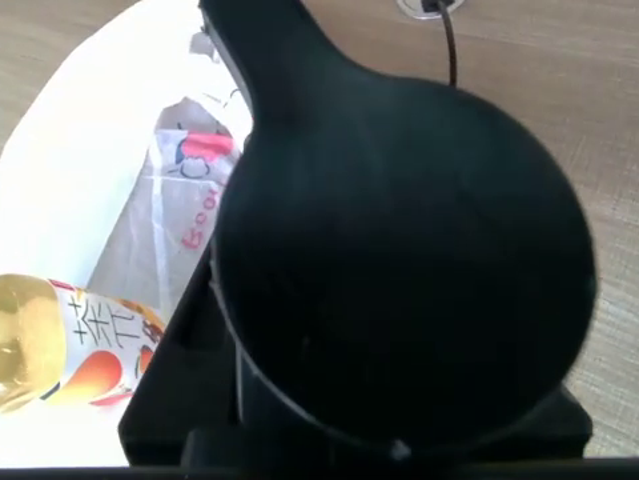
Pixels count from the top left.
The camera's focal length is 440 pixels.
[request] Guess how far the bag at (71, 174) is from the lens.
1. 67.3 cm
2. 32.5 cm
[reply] 2.
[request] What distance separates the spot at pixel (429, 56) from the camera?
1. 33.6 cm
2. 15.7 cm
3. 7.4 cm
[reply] 1.
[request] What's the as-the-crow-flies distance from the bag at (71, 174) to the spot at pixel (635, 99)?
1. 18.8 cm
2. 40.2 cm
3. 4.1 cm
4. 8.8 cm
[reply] 2.
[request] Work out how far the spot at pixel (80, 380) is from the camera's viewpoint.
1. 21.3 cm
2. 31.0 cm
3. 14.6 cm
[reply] 1.
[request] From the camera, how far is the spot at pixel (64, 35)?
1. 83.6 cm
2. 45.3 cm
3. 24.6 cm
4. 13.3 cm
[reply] 2.
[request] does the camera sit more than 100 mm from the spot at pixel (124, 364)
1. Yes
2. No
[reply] 1.
